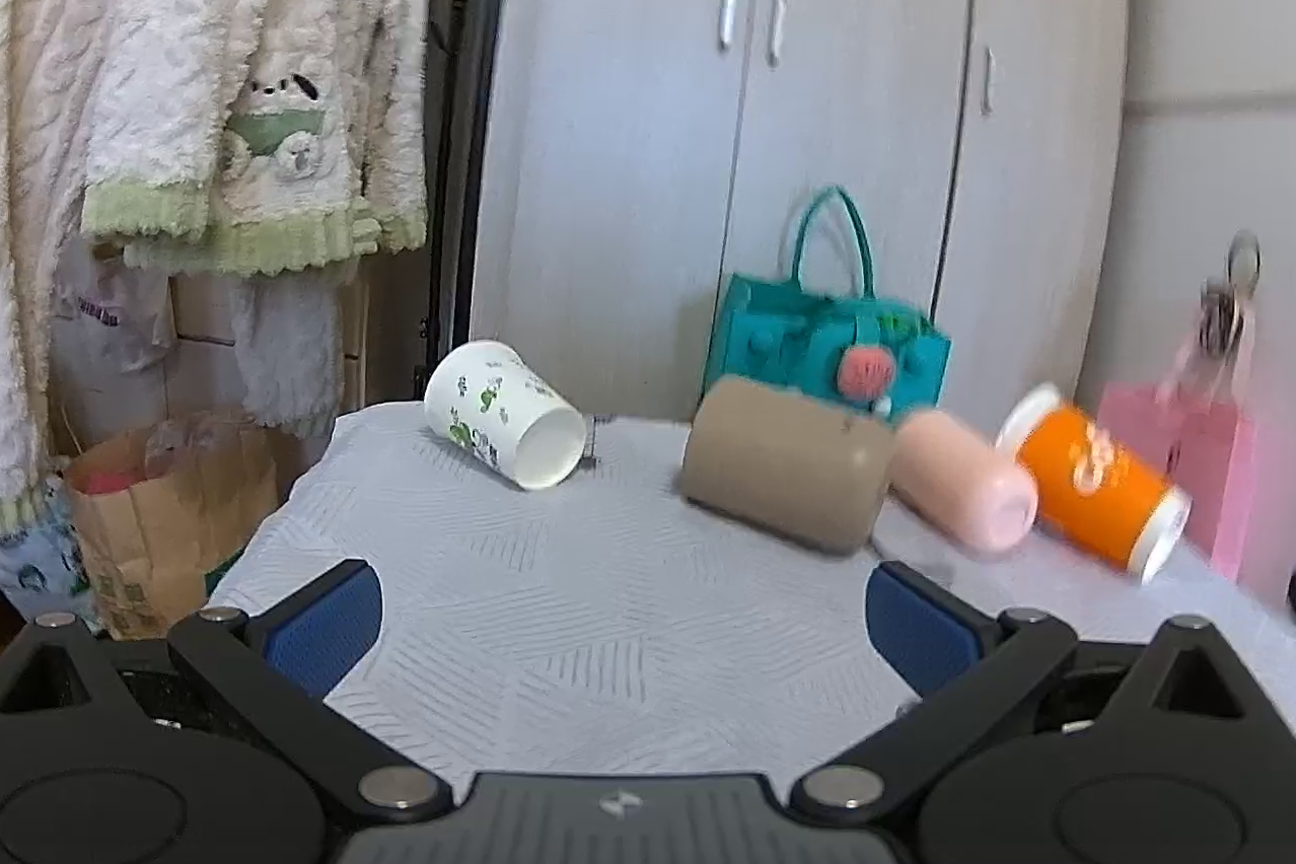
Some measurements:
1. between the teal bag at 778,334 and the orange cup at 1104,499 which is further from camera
the teal bag
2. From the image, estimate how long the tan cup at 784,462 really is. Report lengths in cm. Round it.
~11 centimetres
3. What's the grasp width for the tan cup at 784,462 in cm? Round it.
~7 centimetres
